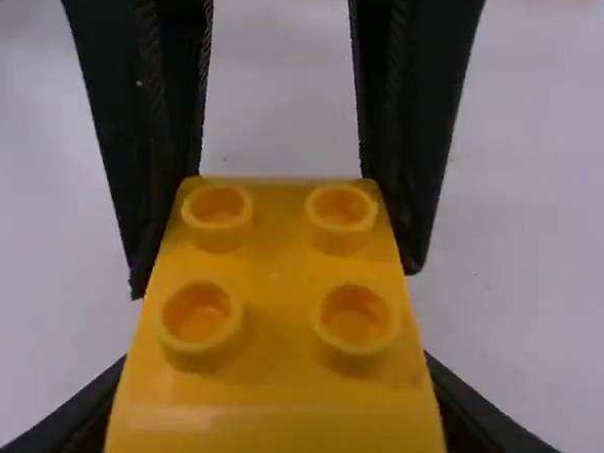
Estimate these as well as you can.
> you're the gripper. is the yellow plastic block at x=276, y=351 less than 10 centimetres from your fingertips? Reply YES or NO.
YES
